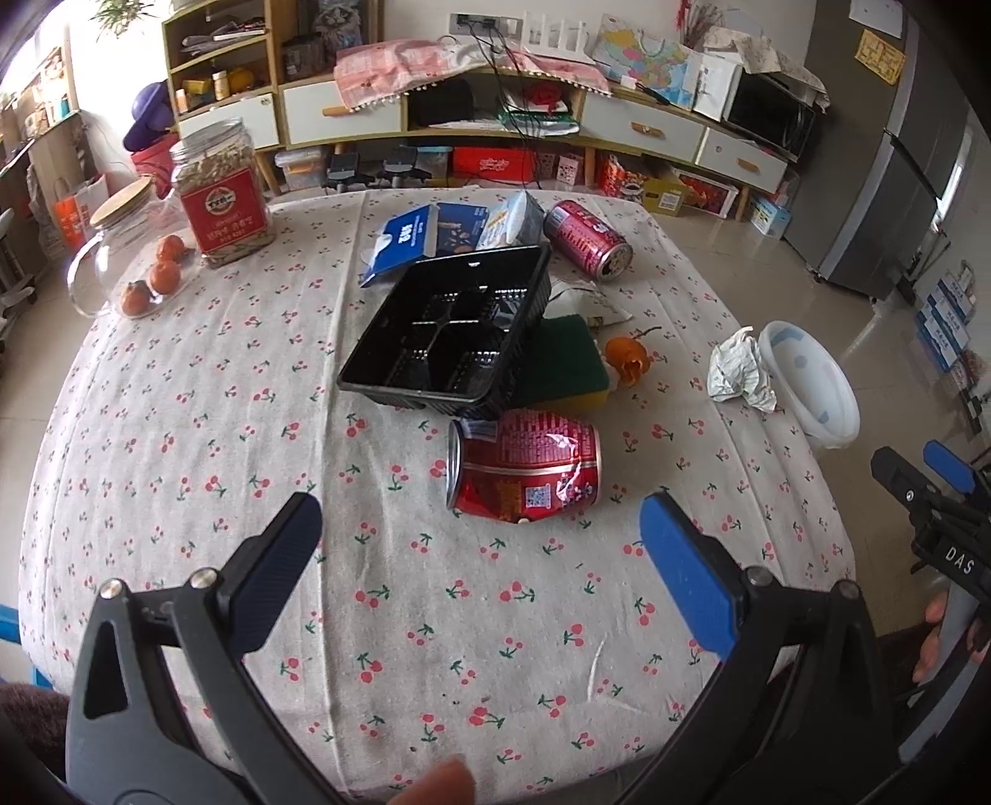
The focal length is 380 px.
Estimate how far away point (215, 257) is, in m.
0.323
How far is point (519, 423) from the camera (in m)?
0.212
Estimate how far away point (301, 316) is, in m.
0.291
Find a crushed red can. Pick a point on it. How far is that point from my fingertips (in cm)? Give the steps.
Where the fingertips would meet: at (478, 489), depth ≈ 13.1 cm
Crushed red can: at (531, 465), depth ≈ 20.5 cm
Ahead = object depth − fingertip depth = 20.5 − 13.1 = 7.4 cm
Right of the fingertips ≈ 2.9 cm
Down from the fingertips ≈ 0.7 cm
Total distance = √(ahead² + right² + down²) = √(7.4² + 2.9² + 0.7²) = 8.0 cm
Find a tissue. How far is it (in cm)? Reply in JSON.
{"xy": [737, 373], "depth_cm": 22.9}
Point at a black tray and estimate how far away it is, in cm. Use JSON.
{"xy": [441, 345], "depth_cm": 22.1}
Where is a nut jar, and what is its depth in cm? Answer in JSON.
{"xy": [215, 174], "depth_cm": 25.8}
